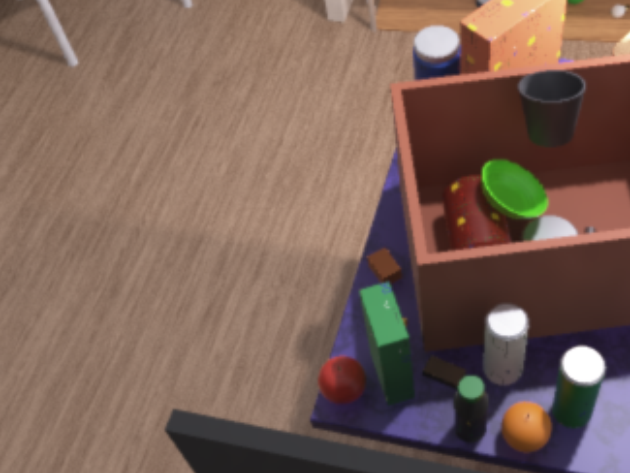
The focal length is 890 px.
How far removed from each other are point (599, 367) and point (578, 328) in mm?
175

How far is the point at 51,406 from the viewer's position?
6.678 feet

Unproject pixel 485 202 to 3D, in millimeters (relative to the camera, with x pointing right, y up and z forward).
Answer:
(243, 48, 1251)

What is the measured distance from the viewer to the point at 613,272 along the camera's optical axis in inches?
42.88

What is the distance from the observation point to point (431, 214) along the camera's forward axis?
1356 millimetres

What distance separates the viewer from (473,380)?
1.057 metres

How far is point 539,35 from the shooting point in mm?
1349

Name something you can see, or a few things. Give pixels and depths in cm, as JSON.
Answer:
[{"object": "can", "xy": [578, 386], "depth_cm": 102.9}, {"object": "bottle", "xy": [470, 409], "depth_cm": 106.5}, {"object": "cup", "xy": [551, 115], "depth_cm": 114.9}]

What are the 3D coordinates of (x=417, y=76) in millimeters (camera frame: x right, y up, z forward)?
(164, 252, 1408)

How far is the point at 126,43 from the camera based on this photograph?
8.854 feet

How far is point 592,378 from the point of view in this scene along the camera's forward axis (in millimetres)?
1024

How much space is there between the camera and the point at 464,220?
124.2 centimetres
